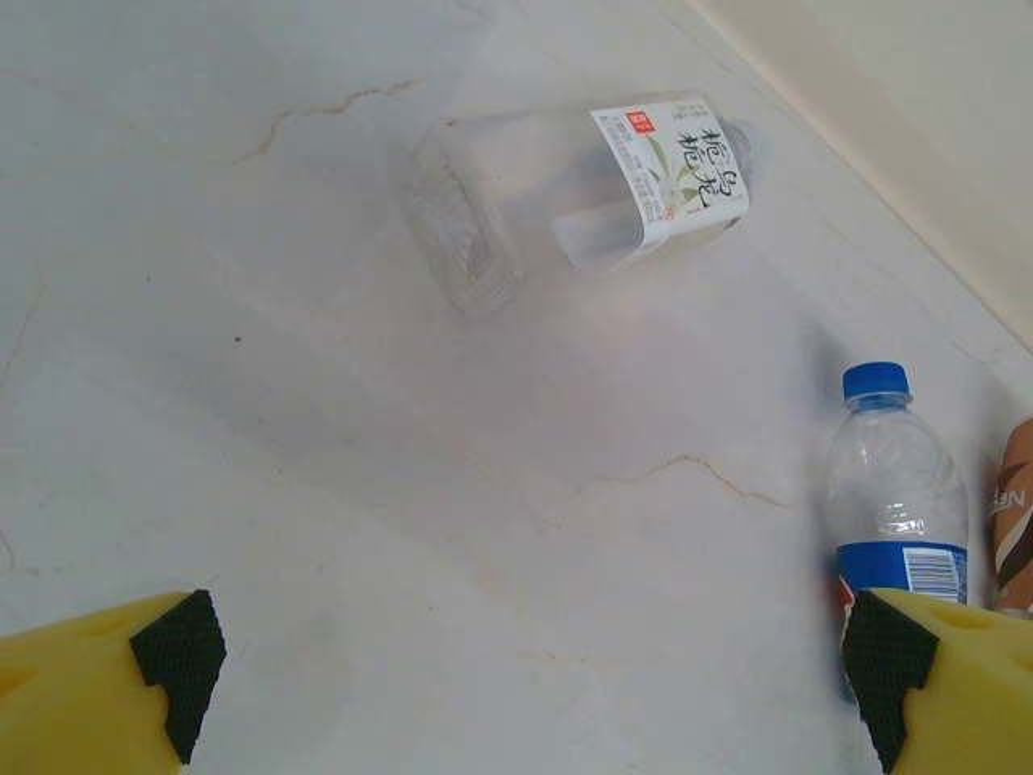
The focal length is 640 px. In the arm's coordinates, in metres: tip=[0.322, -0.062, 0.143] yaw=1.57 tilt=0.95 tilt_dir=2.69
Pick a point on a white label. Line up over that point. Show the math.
White label: at (681, 170)
Spot straight below the gripper: (316, 629)
Error right in the image ≈ 0.122 m
Error up in the image ≈ 0.185 m
Image right, in the arm's axes = (cos(yaw), sin(yaw)) = (cos(1.57), sin(1.57)) = (0.001, 1.000)
Image up, in the arm's axes = (-sin(yaw), cos(yaw)) = (-1.000, 0.001)
Move = error right × image right + error up × image up = 0.122 × (0.001, 1.000) + 0.185 × (-1.000, 0.001) = (-0.185, 0.122) m
New position = tip + move = (0.322, -0.062) + (-0.185, 0.122) = (0.137, 0.060) m
Length of the move = √((-0.185)² + 0.122²) = 0.222 m
Already lined up (within 0.02 m)? 0.222 ≥ 0.02, so no
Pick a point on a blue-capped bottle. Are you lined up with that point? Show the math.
Blue-capped bottle: at (896, 501)
Spot straight below the gripper: (316, 629)
Error right in the image ≈ 0.242 m
Error up in the image ≈ 0.054 m
Image right, in the arm's axes = (cos(yaw), sin(yaw)) = (cos(1.57), sin(1.57)) = (0.001, 1.000)
Image up, in the arm's axes = (-sin(yaw), cos(yaw)) = (-1.000, 0.001)
Move = error right × image right + error up × image up = 0.242 × (0.001, 1.000) + 0.054 × (-1.000, 0.001) = (-0.054, 0.242) m
New position = tip + move = (0.322, -0.062) + (-0.054, 0.242) = (0.268, 0.180) m
Length of the move = √((-0.054)² + 0.242²) = 0.248 m
Lined up (within 0.02 m)? 0.248 ≥ 0.02, so no
